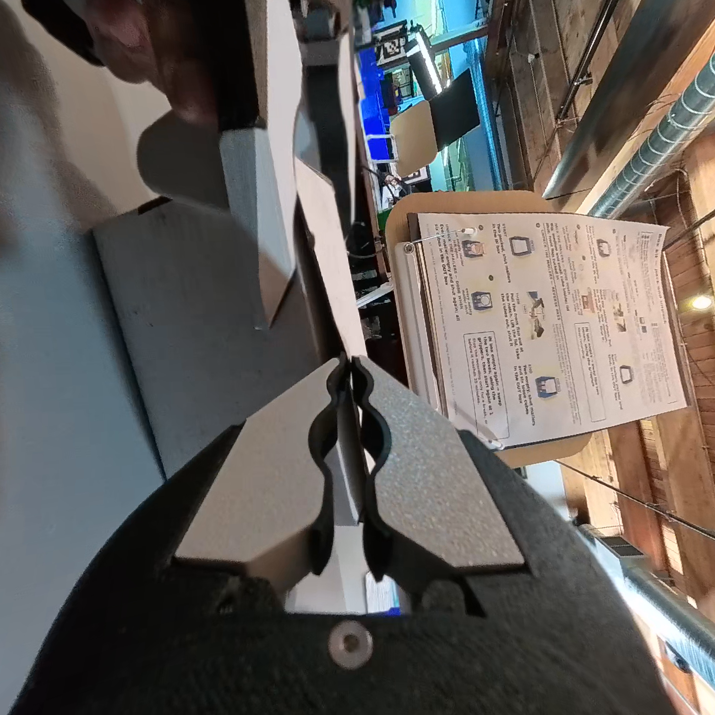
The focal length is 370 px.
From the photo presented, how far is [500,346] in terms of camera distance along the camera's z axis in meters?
0.440

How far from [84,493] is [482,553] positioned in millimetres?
157

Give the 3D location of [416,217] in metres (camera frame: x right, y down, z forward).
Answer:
(0.068, -0.156, 0.441)

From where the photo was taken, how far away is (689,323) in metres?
3.813

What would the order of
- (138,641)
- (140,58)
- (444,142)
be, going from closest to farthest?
(138,641)
(140,58)
(444,142)

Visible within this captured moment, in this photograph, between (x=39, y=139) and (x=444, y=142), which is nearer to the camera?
(x=39, y=139)

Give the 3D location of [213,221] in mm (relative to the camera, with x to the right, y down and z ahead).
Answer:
(-57, -53, 152)

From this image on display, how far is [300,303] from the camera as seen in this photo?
14.7 cm

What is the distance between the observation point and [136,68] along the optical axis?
15.7cm

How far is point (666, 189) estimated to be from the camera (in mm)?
3913

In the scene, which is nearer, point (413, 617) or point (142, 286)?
point (413, 617)

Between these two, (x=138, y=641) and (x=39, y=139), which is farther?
(x=39, y=139)

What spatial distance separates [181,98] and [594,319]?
0.524 meters

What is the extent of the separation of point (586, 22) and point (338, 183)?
6394 millimetres

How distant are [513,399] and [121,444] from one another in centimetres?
39.8

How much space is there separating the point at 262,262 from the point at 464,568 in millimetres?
112

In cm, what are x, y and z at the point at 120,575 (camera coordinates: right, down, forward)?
(-4.0, 3.7, 5.8)

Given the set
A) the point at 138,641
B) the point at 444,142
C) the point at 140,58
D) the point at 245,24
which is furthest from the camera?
the point at 444,142

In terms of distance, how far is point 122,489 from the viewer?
6.32 inches

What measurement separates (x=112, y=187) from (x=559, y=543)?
24.2cm

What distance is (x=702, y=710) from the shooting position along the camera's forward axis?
3.938 meters

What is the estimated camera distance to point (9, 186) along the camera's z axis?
14.5 centimetres

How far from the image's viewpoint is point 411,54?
205.9 centimetres
